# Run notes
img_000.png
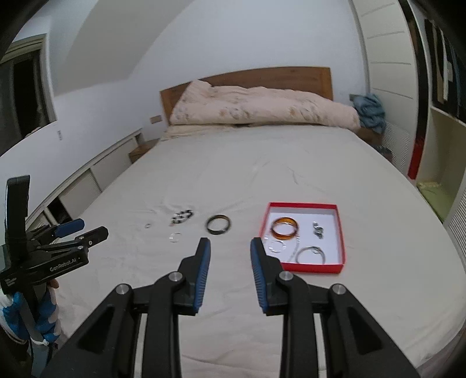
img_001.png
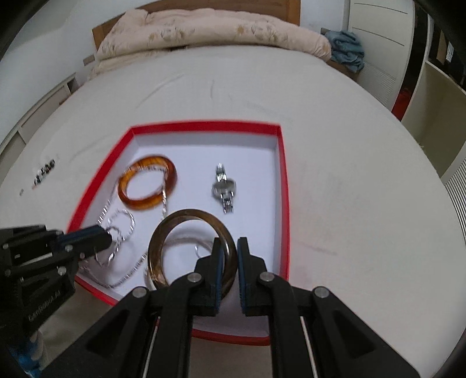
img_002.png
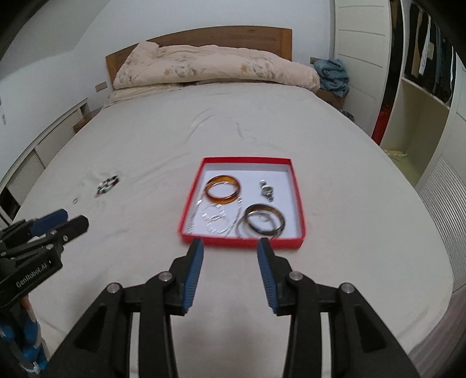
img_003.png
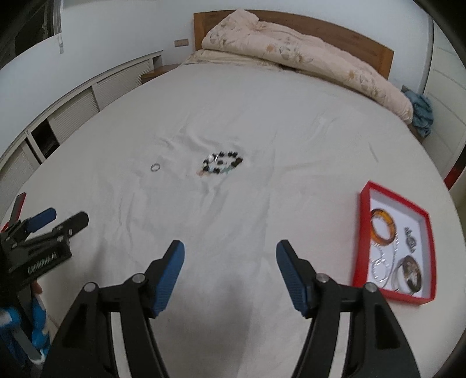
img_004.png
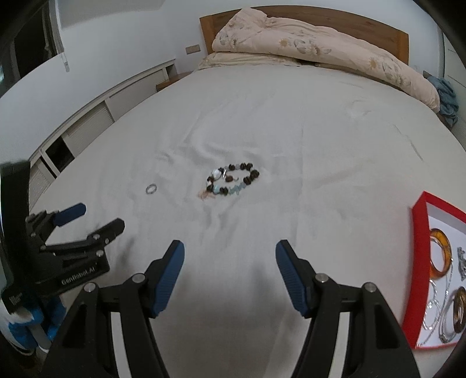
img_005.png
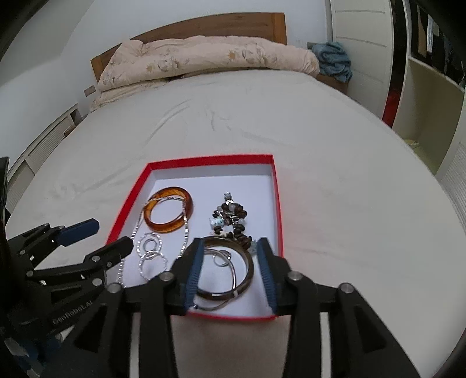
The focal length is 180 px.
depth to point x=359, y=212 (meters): 0.2
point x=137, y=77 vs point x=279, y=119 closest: point x=279, y=119
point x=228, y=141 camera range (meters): 0.4
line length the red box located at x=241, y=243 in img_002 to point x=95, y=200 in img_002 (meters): 0.4
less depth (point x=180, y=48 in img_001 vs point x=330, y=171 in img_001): point x=330, y=171 in img_001
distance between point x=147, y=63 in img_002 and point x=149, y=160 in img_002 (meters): 1.2
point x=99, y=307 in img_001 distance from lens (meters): 0.1
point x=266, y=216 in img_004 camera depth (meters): 0.2
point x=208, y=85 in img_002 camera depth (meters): 1.1
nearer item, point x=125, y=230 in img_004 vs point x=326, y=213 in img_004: point x=326, y=213 in img_004
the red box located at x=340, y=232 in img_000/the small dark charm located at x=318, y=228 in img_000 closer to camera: red box
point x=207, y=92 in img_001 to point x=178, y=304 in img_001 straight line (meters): 0.4
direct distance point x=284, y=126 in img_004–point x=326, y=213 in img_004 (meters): 0.2
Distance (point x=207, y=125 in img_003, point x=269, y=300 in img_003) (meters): 0.4
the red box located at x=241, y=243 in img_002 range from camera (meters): 0.3
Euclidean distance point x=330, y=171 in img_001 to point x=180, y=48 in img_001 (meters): 1.2
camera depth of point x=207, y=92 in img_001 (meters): 0.3
